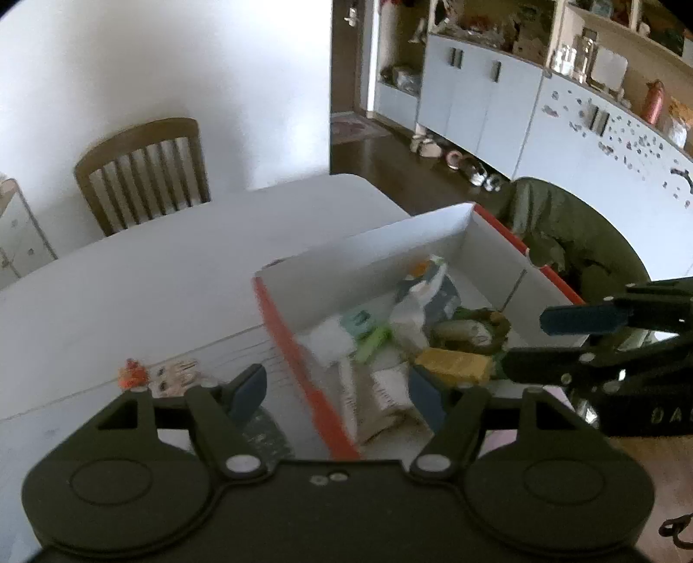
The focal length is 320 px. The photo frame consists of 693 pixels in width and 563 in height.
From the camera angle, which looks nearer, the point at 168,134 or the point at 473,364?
the point at 473,364

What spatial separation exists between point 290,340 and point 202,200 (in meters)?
0.92

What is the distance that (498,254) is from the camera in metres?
0.34

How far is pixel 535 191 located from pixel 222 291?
0.64m

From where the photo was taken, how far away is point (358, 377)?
0.27 meters

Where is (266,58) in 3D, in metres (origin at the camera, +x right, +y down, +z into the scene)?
(-0.275, -0.776, 0.850)

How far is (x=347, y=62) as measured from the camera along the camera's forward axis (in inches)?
90.88

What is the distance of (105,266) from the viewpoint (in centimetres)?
40.1

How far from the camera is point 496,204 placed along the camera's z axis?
0.66 metres

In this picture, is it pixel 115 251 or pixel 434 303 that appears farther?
pixel 115 251

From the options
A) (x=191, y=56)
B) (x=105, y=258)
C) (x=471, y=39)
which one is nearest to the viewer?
(x=105, y=258)

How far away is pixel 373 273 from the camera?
13.62 inches

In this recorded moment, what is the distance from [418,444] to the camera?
0.26 metres

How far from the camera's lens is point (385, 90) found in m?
2.36

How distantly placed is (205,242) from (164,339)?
0.17 metres

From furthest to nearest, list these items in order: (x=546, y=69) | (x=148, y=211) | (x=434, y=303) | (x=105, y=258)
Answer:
(x=546, y=69) → (x=148, y=211) → (x=105, y=258) → (x=434, y=303)

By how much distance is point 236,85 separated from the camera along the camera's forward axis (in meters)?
0.87

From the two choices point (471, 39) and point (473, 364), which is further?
point (471, 39)

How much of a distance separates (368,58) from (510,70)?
1.38 meters

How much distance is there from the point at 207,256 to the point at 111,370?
0.21m

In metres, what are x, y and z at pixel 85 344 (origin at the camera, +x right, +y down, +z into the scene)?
(-0.351, 0.077, 0.311)

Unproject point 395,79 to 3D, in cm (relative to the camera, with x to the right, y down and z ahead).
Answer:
(39.5, -172.3, 221.3)

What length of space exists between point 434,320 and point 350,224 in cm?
21.6
